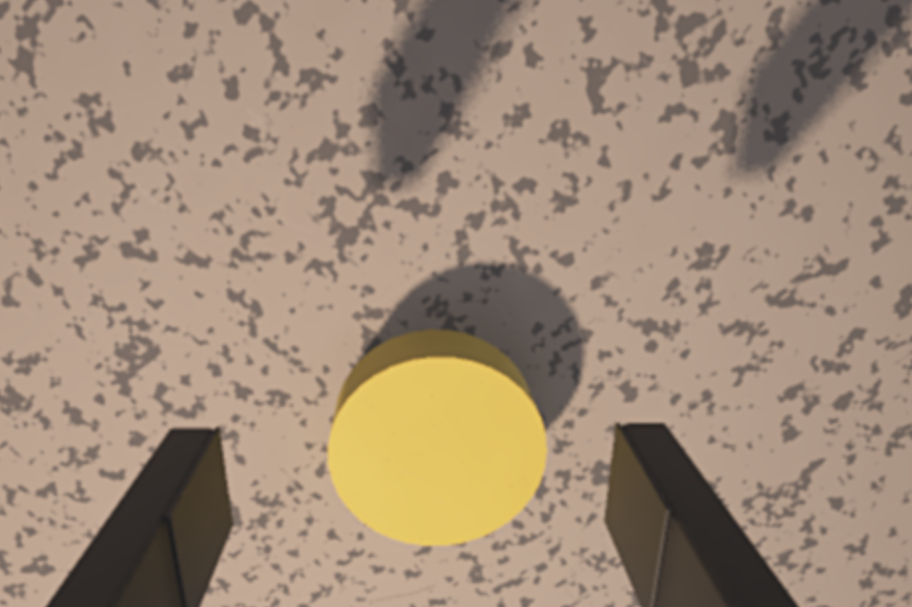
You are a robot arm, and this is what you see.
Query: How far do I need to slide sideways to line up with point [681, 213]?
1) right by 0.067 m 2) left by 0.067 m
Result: 1
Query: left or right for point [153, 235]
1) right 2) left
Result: 2
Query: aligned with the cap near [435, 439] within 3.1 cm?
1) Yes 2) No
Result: 1
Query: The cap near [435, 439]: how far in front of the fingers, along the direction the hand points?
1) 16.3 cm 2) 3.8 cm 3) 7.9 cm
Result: 2
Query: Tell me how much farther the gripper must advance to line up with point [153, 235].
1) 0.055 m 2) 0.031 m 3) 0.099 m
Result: 1
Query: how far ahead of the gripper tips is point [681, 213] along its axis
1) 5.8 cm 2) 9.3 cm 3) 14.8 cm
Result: 1
